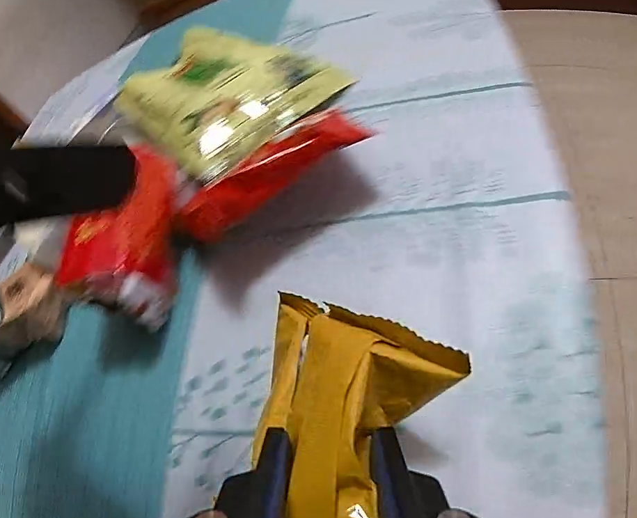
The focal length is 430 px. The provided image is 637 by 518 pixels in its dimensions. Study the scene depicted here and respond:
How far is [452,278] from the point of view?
0.552 ft

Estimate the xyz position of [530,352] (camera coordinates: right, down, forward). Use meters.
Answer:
(0.079, 0.032, 0.141)

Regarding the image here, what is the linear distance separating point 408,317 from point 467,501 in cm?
7.5

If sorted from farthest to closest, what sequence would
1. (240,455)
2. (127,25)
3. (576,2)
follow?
(127,25), (576,2), (240,455)

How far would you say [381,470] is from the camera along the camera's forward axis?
9.1 cm

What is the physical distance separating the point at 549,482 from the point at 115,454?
0.199 m

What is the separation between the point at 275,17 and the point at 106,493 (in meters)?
0.410

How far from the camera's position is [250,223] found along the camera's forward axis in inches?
8.89

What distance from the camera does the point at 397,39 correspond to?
0.275 m

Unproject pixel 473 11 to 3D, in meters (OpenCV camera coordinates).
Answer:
(0.113, -0.193, 0.269)

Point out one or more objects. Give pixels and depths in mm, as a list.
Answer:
- yellow snack bag (356, 393): 102 mm

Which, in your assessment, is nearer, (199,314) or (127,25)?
(199,314)

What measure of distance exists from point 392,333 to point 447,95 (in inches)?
6.76

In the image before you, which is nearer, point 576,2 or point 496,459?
point 496,459

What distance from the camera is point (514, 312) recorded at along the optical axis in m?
0.151

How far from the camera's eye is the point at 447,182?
0.194m

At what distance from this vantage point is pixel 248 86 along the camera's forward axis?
9.74 inches

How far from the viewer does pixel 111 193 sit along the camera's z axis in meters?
0.084
